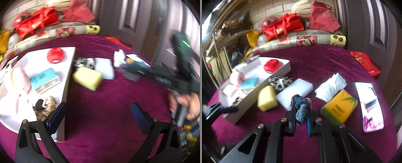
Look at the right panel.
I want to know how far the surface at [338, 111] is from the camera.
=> 5.0 in
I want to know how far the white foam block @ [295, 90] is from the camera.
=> 7.4 in
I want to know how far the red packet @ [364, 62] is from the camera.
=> 17.5 in
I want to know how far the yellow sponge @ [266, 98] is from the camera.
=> 6.5 in
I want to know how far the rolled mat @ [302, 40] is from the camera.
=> 21.0 in
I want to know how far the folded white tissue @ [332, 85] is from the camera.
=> 6.9 in
